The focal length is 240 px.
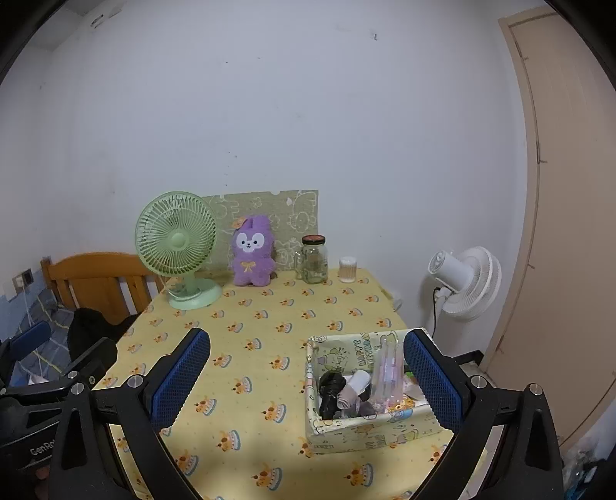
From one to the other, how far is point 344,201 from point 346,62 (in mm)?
510

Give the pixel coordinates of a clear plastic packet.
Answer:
(387, 379)

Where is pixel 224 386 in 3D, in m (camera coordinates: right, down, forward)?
(-0.144, 0.215, 0.361)

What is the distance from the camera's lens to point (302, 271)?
0.747 m

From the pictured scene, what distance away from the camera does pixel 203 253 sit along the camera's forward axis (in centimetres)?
56.5

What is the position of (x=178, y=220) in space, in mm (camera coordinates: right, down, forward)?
(-294, -102, 488)

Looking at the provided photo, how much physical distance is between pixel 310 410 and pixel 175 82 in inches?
38.32

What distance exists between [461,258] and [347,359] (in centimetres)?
68.1

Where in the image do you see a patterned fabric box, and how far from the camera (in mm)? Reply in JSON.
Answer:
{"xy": [366, 427], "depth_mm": 210}

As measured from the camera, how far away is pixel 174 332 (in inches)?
19.47

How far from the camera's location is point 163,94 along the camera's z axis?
56.1cm

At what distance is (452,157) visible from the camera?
72.0 cm

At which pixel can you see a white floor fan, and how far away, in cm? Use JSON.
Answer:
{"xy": [464, 283], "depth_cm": 68.9}

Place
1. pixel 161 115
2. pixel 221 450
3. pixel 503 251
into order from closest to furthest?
1. pixel 221 450
2. pixel 161 115
3. pixel 503 251

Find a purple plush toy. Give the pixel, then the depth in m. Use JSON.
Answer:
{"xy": [252, 252], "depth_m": 0.705}

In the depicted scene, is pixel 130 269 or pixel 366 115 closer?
pixel 366 115

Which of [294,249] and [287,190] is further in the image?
[294,249]

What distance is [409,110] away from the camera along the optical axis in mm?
653

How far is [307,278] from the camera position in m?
0.744

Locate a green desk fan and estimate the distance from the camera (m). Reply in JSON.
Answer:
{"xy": [179, 250], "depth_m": 0.504}

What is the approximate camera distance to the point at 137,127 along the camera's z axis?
0.591m

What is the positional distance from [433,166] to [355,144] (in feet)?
1.031

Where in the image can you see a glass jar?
(314, 260)
